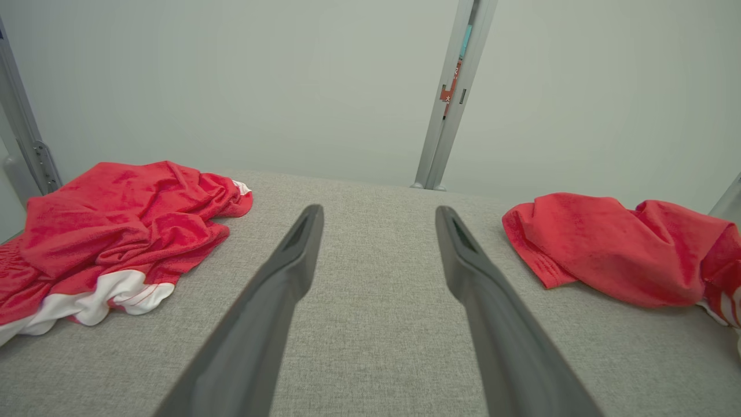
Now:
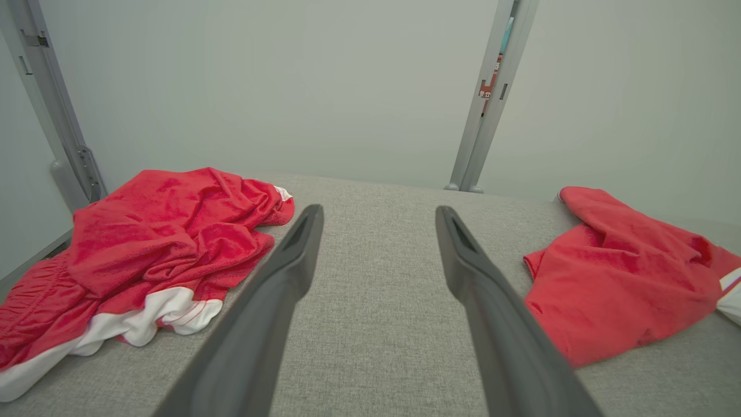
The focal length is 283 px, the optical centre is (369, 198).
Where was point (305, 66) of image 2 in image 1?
[272, 66]
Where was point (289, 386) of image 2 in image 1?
hidden
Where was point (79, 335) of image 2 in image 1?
[31, 314]
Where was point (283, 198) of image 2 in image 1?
[242, 192]
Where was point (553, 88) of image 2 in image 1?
[507, 94]
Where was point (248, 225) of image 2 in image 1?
[203, 215]
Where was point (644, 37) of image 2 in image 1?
[588, 49]
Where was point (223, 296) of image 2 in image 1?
[175, 281]
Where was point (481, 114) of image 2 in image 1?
[443, 118]
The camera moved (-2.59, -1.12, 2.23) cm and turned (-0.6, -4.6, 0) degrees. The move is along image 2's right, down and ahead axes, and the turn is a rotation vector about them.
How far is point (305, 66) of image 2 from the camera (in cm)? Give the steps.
Match in image 1: (272, 66)
Lens distortion: small
Corrected for the turn = (272, 66) rotated by (0.6, 4.6, 0) degrees = (296, 66)
Disparity in x = 296 − 305 = -9 px, too small to triangulate
Estimated depth ≈ 61.3 cm
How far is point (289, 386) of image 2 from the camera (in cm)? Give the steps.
Match in image 1: hidden, so can't triangulate
Estimated depth ≈ 17.2 cm
